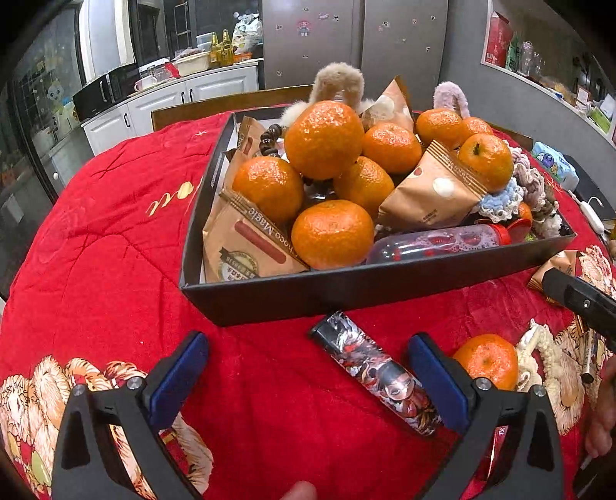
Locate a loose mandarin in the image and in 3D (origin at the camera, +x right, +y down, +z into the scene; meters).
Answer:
[487,360], at (0.078, 0.042, 0.075)

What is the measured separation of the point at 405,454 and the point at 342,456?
2.9 cm

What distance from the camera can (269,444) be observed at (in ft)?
0.257

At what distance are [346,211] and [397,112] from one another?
0.095 meters

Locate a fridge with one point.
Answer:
(347, 39)

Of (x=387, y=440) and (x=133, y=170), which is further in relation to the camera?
(x=133, y=170)

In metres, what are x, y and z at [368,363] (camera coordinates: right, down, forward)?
(0.026, 0.043, 0.094)

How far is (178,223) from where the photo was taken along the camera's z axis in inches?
6.04

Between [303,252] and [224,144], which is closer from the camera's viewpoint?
[303,252]

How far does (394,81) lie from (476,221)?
0.115m

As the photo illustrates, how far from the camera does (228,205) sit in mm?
96

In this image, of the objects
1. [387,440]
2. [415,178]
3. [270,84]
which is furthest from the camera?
[270,84]

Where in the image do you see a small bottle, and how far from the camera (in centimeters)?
(439, 243), 10.3 centimeters

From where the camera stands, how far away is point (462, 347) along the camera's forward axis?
3.52 inches

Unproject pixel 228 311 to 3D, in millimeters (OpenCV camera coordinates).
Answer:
(-36, 21, 98)

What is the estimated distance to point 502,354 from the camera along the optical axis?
7.4cm

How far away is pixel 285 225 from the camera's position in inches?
4.61

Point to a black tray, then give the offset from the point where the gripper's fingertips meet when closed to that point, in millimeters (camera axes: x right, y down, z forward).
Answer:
(347, 292), offset (17, -23, -31)

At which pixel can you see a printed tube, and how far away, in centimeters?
(379, 371), 9.1 centimeters

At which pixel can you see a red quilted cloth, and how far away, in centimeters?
(116, 239), 14.7 centimeters

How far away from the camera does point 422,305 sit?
4.68 inches

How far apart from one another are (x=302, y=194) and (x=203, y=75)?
1493mm

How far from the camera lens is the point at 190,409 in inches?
3.31
